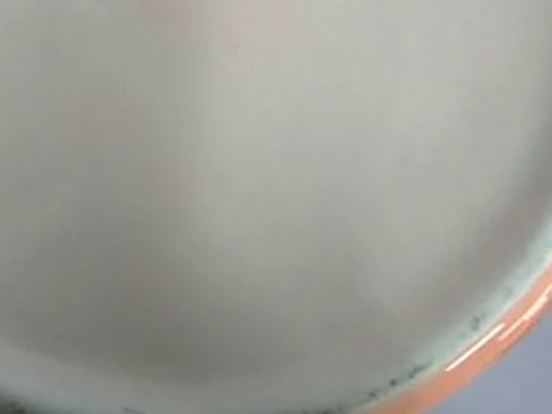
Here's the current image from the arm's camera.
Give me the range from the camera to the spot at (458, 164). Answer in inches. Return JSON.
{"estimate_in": 3.3}
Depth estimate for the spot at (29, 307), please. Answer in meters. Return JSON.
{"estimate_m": 0.076}
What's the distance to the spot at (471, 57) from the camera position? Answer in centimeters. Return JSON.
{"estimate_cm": 8.5}
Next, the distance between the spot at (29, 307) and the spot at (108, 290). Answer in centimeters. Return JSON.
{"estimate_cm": 0.8}
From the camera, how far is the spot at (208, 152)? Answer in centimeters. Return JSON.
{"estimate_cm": 8.0}
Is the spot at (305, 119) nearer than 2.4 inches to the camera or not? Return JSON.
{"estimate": false}
